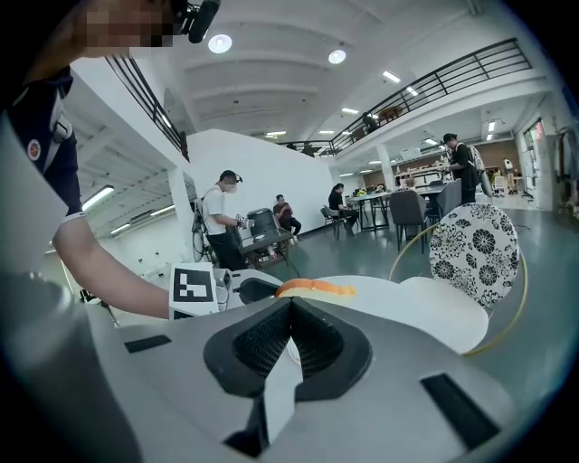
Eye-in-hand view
1. The spot at x=406, y=222 is it farther from camera than the spot at x=220, y=280?
(A) No
(B) Yes
(B)
2. Give the depth of the bread @ x=316, y=288 relative to the camera.
(A) 11cm
(B) 6cm
(C) 3cm
(D) 21cm
(D)
3. The spot at x=280, y=285 — depth?
(A) 14cm
(B) 24cm
(B)
4. Between the spot at x=312, y=216 and the spot at x=319, y=113, what's closest to the camera?
(A) the spot at x=312, y=216
(B) the spot at x=319, y=113
(A)
5. how far away is the spot at x=344, y=260 from the camera in this shot
(A) 87cm
(B) 189cm
(C) 18cm
(D) 40cm
(B)
6. Between the bread @ x=316, y=288 and the spot at x=344, y=260, how far is it?
(A) 186cm
(B) 101cm
(A)
7. Estimate how far from the lens the spot at x=388, y=237 is.
(A) 448cm
(B) 106cm
(C) 218cm
(C)
8. The spot at x=319, y=113 is how far from the spot at x=388, y=237?
(A) 286cm
(B) 67cm
(C) 138cm
(D) 591cm
(D)
